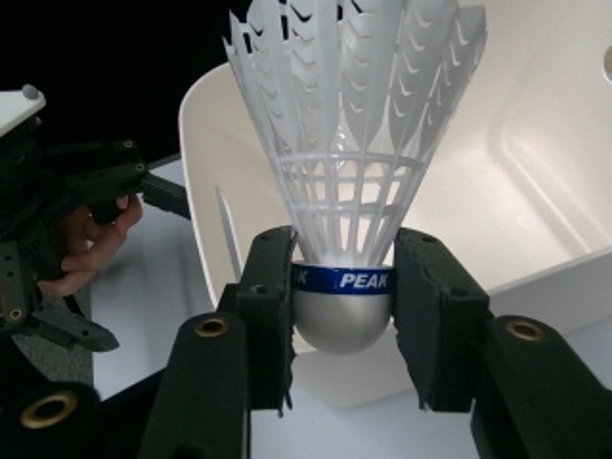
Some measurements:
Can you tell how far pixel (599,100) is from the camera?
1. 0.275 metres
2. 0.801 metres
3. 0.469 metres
1
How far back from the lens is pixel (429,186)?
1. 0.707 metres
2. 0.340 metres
2
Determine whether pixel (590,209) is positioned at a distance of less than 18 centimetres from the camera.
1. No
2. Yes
1
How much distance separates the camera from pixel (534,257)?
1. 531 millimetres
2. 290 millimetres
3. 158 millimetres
2
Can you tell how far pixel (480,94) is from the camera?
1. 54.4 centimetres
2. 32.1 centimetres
2
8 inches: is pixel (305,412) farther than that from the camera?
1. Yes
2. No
1
